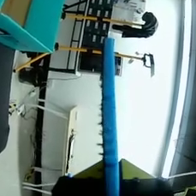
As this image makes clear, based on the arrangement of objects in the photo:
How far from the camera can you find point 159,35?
118.14 inches

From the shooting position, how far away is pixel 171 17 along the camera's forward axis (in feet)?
9.852

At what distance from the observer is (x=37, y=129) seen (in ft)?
10.507

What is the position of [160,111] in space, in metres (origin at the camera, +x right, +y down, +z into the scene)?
(1.106, 0.245, 3.063)

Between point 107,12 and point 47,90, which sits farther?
point 47,90

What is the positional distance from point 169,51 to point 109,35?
1158 millimetres

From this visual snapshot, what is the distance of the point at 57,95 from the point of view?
314.0cm

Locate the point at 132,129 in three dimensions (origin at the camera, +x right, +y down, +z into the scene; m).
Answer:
(0.598, 0.558, 3.097)

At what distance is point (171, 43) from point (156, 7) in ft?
2.512

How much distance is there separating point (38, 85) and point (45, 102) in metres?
0.838

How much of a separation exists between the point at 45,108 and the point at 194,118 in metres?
2.695

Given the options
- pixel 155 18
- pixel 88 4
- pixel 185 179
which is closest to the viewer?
pixel 155 18

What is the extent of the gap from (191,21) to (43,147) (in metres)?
3.613

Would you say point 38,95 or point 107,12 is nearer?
point 107,12

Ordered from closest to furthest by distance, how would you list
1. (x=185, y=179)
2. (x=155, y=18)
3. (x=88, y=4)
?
(x=155, y=18) < (x=88, y=4) < (x=185, y=179)

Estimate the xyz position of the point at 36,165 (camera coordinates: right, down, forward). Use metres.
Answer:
(-1.231, 1.325, 3.238)

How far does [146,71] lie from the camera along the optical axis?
3.029m

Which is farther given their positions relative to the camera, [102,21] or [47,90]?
[47,90]

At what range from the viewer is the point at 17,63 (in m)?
2.153

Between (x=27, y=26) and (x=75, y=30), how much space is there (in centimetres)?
256.0

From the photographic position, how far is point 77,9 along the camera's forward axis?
9.582 ft

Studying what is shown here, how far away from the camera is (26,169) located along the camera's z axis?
2.739 metres

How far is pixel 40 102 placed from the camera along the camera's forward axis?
10.393 ft
